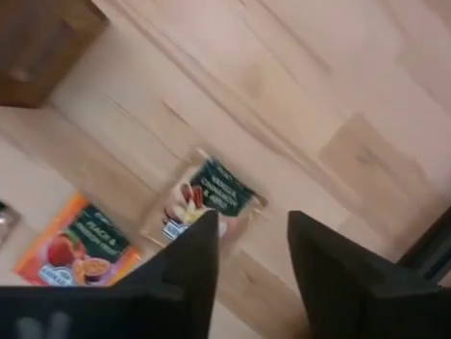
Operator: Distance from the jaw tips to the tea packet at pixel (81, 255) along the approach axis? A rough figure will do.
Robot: About 10 centimetres, forward only.
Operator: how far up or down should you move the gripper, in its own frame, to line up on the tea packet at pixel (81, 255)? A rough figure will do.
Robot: Move 9 centimetres down.
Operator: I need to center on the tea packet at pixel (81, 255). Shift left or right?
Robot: I'd say left.
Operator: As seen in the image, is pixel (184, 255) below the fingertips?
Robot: Yes.
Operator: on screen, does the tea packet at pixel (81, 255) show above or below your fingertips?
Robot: The tea packet at pixel (81, 255) appears below the fingertips in the frame.
